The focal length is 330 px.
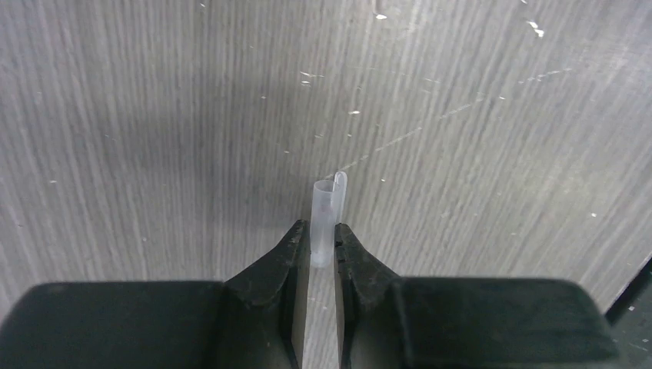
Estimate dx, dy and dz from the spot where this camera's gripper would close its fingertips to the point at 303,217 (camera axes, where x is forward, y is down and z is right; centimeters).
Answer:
(0.3, -0.4, -0.8)

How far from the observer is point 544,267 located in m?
0.175

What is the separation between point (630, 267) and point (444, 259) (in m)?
0.107

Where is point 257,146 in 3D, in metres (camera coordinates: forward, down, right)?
(0.135, -0.016, -0.027)

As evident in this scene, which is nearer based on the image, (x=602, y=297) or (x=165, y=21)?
(x=165, y=21)

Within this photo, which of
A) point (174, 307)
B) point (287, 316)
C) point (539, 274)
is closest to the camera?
point (174, 307)

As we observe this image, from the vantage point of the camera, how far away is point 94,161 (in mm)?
134

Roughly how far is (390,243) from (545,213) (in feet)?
0.248

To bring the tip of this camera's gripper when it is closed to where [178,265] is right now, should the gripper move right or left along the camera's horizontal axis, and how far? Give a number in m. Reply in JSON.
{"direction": "left", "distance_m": 0.069}

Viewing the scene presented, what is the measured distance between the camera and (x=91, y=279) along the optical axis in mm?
162

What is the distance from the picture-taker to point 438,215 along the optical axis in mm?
156

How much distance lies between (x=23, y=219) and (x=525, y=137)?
220mm

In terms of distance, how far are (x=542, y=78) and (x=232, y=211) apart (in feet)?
0.453

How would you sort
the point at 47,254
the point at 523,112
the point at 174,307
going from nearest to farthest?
the point at 174,307 → the point at 523,112 → the point at 47,254

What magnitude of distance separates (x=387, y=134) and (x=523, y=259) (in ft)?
0.343

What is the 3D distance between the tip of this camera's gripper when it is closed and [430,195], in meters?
0.052

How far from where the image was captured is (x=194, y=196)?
0.472 ft

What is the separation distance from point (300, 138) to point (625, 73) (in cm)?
13.0

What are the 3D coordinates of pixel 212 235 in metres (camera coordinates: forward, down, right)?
(0.154, 0.023, -0.052)

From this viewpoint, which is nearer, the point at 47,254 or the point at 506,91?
the point at 506,91

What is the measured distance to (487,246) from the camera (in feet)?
0.545

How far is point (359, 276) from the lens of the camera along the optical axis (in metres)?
0.083

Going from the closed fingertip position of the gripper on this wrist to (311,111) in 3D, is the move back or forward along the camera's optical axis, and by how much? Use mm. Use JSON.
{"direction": "back", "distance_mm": 20}

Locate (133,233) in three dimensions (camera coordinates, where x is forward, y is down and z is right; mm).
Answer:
(151, 21, -88)

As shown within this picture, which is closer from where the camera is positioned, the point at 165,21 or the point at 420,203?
the point at 165,21

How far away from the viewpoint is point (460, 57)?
123mm

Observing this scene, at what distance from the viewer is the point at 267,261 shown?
95 millimetres
